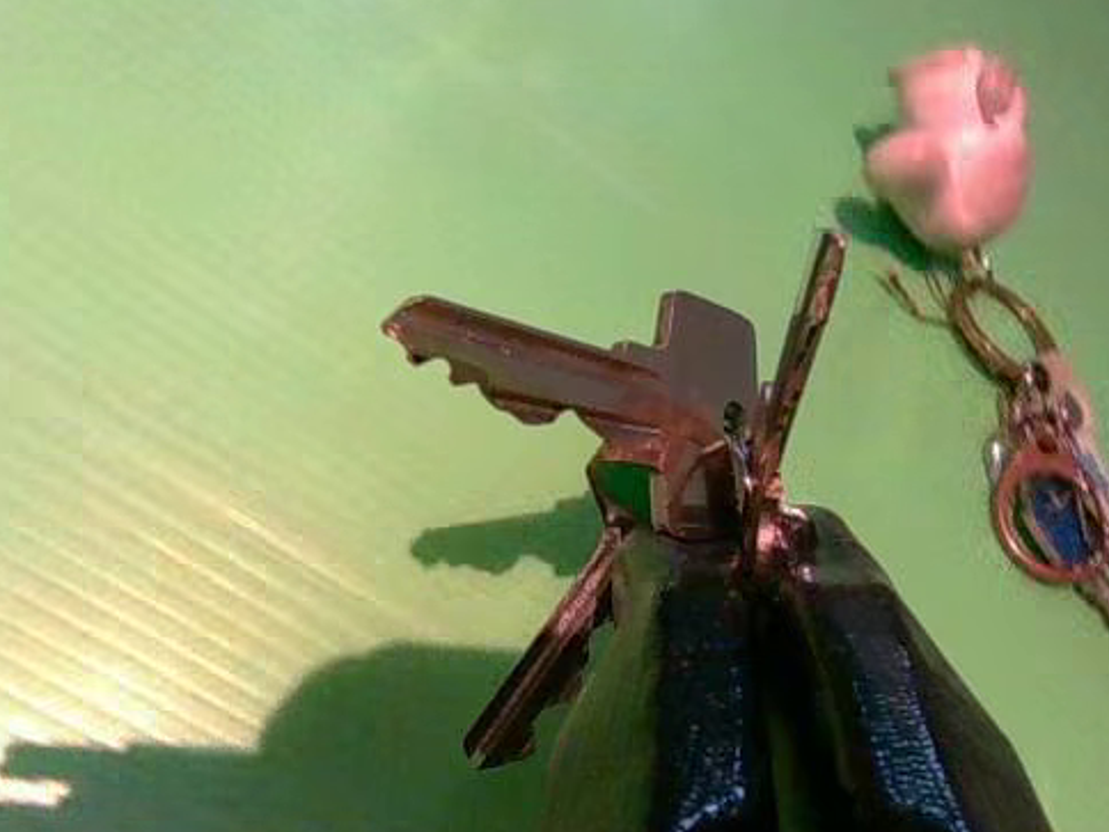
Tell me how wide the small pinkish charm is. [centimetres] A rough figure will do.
3 centimetres

